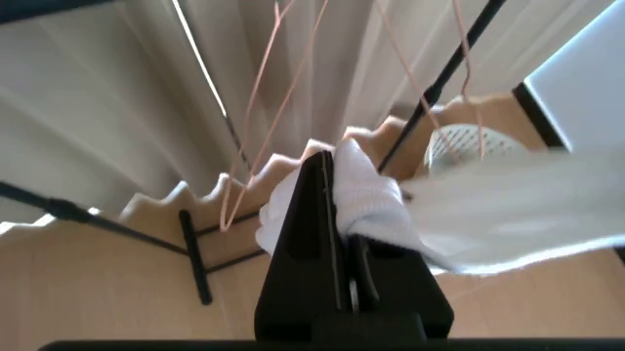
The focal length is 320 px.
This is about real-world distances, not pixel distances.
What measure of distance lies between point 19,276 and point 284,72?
1389mm

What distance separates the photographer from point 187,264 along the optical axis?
1.324 m

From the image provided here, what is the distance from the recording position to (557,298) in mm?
1328

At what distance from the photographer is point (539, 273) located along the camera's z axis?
1372 millimetres

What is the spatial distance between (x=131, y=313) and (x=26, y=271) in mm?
487

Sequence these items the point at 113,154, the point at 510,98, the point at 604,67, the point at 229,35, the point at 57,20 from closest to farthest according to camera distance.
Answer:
1. the point at 57,20
2. the point at 229,35
3. the point at 113,154
4. the point at 604,67
5. the point at 510,98

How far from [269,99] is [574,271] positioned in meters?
1.485

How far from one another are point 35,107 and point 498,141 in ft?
4.758

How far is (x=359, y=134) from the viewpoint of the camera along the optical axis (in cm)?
154.6

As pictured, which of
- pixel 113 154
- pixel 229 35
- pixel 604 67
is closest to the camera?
pixel 229 35

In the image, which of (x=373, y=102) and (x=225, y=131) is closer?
(x=225, y=131)

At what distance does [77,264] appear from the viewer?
1.319m

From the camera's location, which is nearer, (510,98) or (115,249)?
(115,249)

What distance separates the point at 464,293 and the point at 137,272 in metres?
1.359

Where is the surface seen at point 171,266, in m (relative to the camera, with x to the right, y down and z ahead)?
(-0.582, 0.373, 1.322)

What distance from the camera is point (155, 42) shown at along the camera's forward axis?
2.218ft

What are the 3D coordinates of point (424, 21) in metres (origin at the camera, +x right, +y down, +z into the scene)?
(0.316, -0.436, 0.889)

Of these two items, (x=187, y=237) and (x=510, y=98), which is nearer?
(x=187, y=237)

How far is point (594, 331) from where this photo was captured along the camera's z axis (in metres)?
1.279

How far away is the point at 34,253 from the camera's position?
1.330m

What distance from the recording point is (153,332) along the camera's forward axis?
1.228 metres

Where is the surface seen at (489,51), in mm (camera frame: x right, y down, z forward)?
(669, -474, 1192)

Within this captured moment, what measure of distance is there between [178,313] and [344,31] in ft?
3.909
